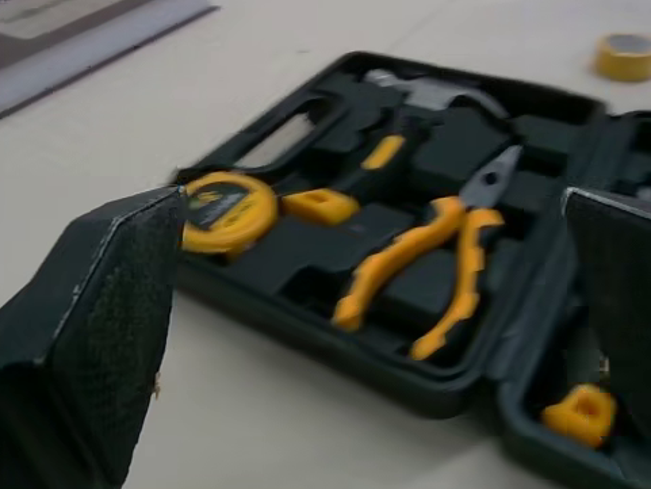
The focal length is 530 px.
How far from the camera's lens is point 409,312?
218 millimetres

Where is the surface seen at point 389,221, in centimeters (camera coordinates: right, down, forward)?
(3.2, -1.1, 26.3)

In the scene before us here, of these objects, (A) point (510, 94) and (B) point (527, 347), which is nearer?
(B) point (527, 347)

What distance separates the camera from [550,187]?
26.5 centimetres

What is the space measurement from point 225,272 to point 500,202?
5.40 inches

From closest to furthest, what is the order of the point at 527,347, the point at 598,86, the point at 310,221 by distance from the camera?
the point at 527,347
the point at 310,221
the point at 598,86

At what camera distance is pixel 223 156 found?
316mm

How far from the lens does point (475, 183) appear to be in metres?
0.27

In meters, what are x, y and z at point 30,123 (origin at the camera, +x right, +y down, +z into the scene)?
(-0.244, -0.100, 0.449)

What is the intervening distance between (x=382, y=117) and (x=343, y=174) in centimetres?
5.4

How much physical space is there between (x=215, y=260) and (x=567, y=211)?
0.19 m

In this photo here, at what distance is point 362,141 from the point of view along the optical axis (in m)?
0.31

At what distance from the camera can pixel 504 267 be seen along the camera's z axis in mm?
227

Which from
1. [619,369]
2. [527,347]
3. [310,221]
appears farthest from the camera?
[310,221]

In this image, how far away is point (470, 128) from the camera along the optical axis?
307 mm

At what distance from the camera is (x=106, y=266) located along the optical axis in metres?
0.07

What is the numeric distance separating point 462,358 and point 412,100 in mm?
191

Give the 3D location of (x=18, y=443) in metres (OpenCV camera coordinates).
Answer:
(-0.033, 0.022, 0.059)

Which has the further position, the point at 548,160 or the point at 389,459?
the point at 548,160

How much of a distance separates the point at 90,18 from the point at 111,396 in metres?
0.52

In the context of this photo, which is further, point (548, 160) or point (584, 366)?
point (548, 160)

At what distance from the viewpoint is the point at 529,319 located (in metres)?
0.20

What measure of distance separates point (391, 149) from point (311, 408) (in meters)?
0.15
